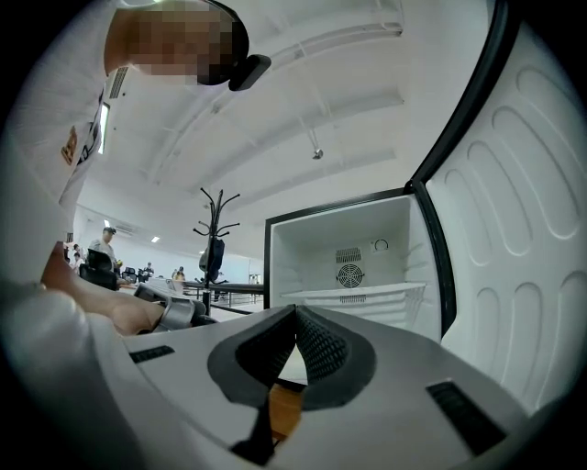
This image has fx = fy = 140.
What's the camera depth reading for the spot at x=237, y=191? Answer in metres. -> 3.95
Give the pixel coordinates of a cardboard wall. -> not visible
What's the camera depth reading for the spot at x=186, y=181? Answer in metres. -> 3.23
